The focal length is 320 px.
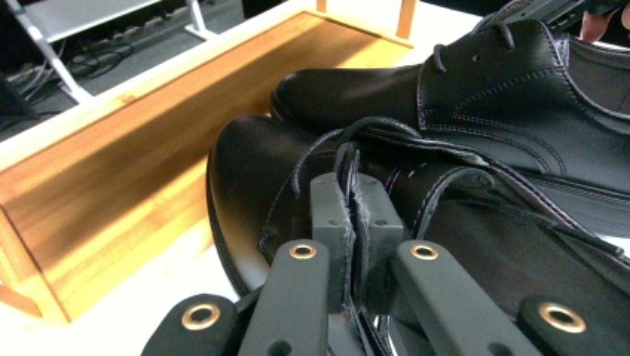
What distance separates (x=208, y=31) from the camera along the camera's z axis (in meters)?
1.928

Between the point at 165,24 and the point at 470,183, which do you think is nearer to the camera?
the point at 470,183

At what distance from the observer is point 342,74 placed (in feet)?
0.788

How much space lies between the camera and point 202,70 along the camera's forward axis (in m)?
0.391

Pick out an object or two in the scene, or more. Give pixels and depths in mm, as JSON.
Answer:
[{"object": "shoe", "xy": [245, 171], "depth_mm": 187}]

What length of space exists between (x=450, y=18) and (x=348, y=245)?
488 millimetres

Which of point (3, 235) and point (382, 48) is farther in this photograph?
point (382, 48)

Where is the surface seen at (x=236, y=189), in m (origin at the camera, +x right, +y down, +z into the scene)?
(-0.045, 0.006, 0.186)

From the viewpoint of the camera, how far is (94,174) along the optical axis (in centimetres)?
29.2

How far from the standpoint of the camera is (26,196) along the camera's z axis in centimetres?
27.9

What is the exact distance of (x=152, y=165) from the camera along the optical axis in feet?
0.972

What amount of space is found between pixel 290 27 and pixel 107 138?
0.907ft

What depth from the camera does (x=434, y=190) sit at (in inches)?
3.89

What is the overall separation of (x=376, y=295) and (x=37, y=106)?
225.7 centimetres

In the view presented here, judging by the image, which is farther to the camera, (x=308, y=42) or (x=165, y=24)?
(x=165, y=24)

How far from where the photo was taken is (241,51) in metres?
0.415

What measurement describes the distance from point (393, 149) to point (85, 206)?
0.269 metres

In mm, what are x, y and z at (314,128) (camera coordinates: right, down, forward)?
(-1, -36, 234)
